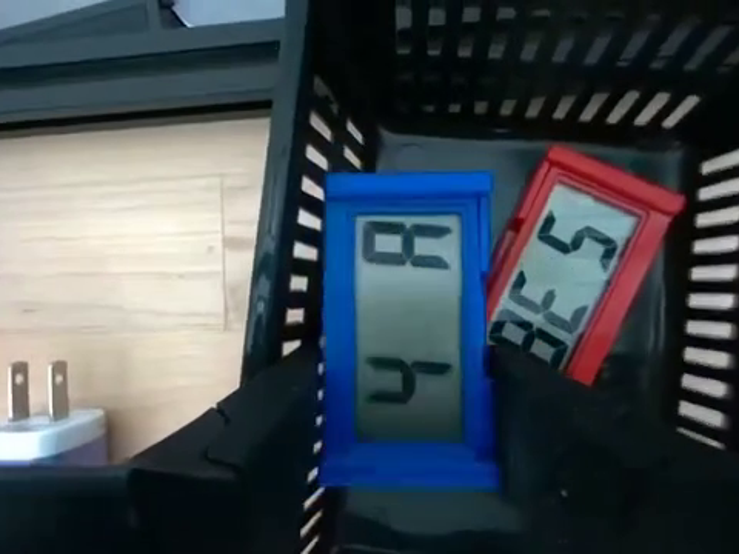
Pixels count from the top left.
Input: How do I reposition the tool tip sideways and up or down so it's aimed at the charger?
[A] right by 3 in, up by 1 in
[B] right by 3 in, down by 1 in
[C] left by 3 in, up by 1 in
[D] left by 3 in, down by 1 in
Output: [D]
Input: If the gripper moves 1 in in the direction it points, is it still short of the charger, or not?
[A] No
[B] Yes
Output: [A]
